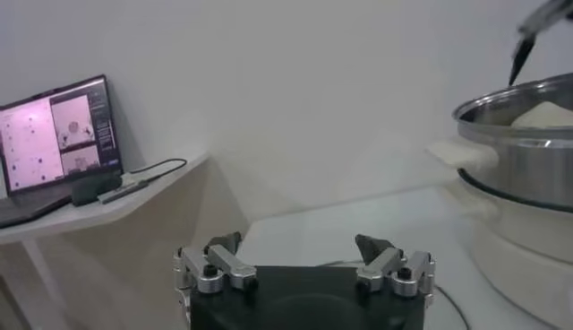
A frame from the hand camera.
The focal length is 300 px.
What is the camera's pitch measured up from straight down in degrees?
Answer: 75 degrees.
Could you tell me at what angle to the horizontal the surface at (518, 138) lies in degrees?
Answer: 83 degrees.
